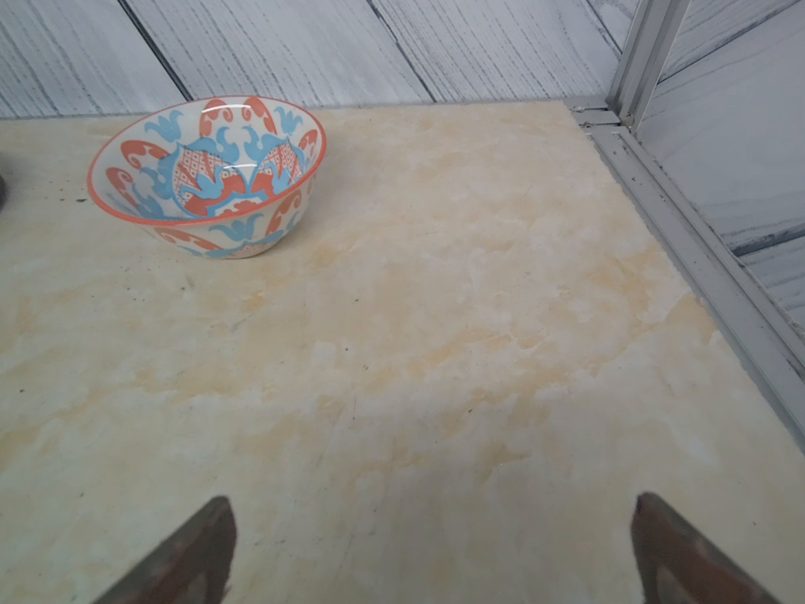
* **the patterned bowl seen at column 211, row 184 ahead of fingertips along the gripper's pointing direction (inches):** 7
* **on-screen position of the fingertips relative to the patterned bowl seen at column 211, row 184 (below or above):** below
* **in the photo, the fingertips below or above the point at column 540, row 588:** above
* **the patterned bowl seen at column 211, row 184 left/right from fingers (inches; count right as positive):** -6
